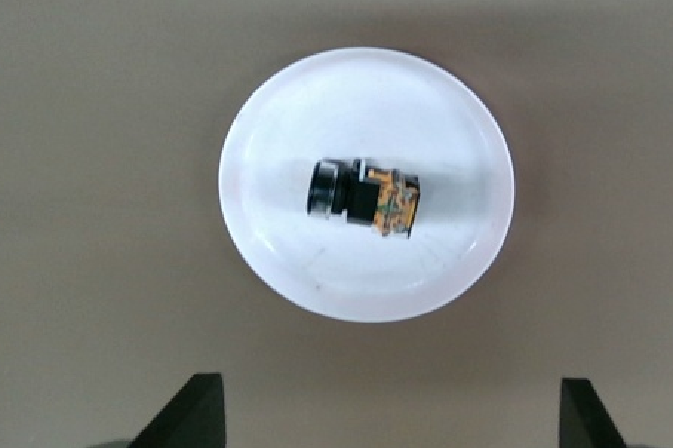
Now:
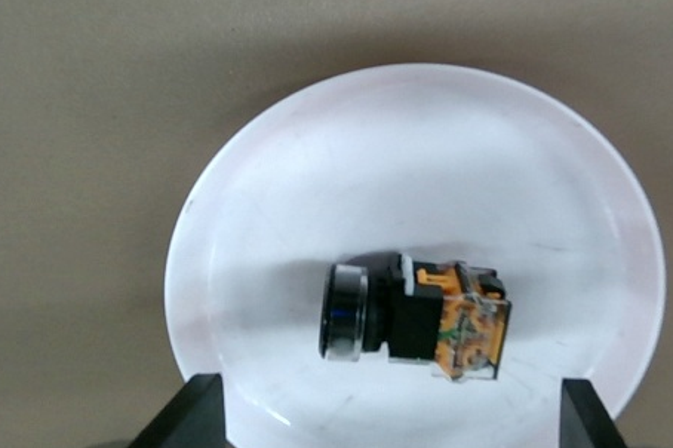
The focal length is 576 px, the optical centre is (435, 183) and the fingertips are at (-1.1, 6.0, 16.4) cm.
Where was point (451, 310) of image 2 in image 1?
[384, 193]
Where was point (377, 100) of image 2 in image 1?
[353, 66]
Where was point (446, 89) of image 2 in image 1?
[396, 64]
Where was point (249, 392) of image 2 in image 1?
[263, 239]
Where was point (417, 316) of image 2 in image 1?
[364, 194]
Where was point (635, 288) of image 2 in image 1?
[500, 198]
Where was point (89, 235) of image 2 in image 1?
[175, 131]
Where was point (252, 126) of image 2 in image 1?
[278, 76]
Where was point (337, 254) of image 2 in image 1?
[322, 157]
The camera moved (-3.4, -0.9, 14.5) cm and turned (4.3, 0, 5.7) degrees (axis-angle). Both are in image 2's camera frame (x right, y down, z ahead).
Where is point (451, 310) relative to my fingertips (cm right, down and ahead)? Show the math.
In image 1: (384, 193)
Lens distortion: small
Corrected for the turn = (384, 193) rotated by (-4.3, 0, -5.7) degrees = (387, 241)
Shift in y = 241 - 310 = -69 px
Pixels from centre = 241 - 183 = 58 px
Depth = (focal length * move down - pixels from centre * move ahead) / shift = (576 * (-0.9) - 58 * 14.5) / (-69) = (-518.4 - 841) / (-69) = -1359.4 / (-69) = 19.7 cm
Right of the camera = (x - centre x) * depth / focal length = (451 - 435) * 19.7 / 576 = 0.5 cm
Down from the camera = (y - centre y) * depth / focal length = (310 - 183) * 19.7 / 576 = 4.3 cm
From the fingertips = (right, down, depth) - fingertips = (0.5, 4.3, 19.7) - (-1.1, 6.0, 16.4) = (1.6, -1.7, 3.3) cm
Between the fingers? no
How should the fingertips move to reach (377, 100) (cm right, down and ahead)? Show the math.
In image 1: (353, 66)
Lens distortion: small
Corrected for the turn = (353, 66) rotated by (-4.3, 0, -5.7) degrees = (345, 119)
Shift in x = 345 - 377 = -32 px
Pixels from centre = 345 - 435 = -90 px
Depth = (focal length * move right - pixels from centre * move ahead) / shift = (576 * (-3.4) - (-90) * 14.5) / (-32) = (-1958.4 - (-1305)) / (-32) = -653.4 / (-32) = 20.4 cm
Right of the camera = (x - centre x) * depth / focal length = (377 - 435) * 20.4 / 576 = -2.1 cm
Down from the camera = (y - centre y) * depth / focal length = (100 - 183) * 20.4 / 576 = -2.9 cm
From the fingertips = (right, down, depth) - fingertips = (-2.1, -2.9, 20.4) - (-1.1, 6.0, 16.4) = (-1.0, -8.9, 4.0) cm
Between the fingers? no
